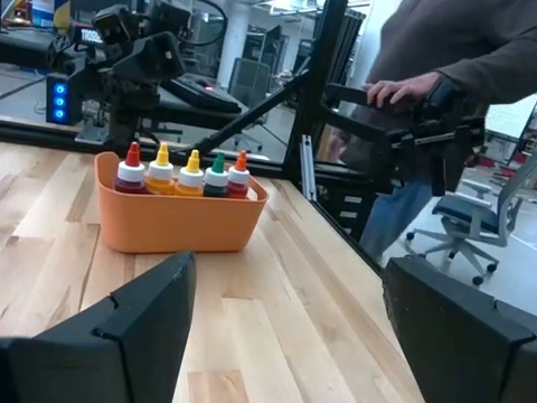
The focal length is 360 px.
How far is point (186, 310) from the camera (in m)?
0.092
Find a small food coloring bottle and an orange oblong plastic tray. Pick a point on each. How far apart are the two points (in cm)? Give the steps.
Small food coloring bottle: pixel (159, 179), depth ≈ 43.2 cm
Orange oblong plastic tray: pixel (151, 224), depth ≈ 41.5 cm
Gap across the image ≈ 5.3 cm
Depth gap = 43.2 - 41.5 = 1.7 cm
Distance = √(gap across the image² + depth gap²) = √(5.3² + 1.7²) = 5.6 cm
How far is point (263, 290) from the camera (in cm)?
42.4
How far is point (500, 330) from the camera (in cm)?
6.3
